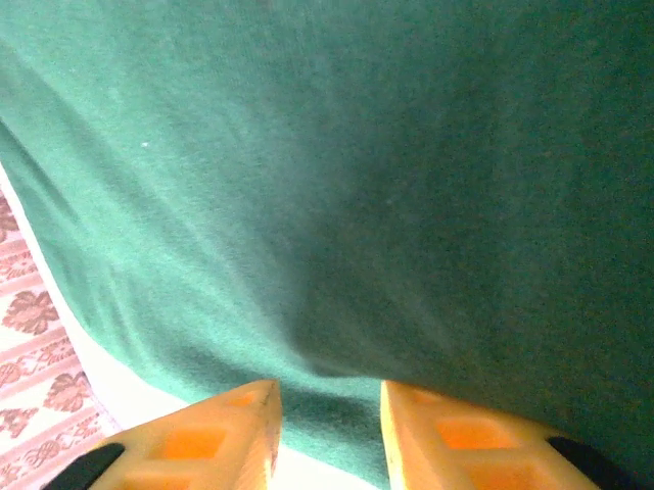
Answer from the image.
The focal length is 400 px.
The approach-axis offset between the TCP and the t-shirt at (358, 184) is 7 millimeters.
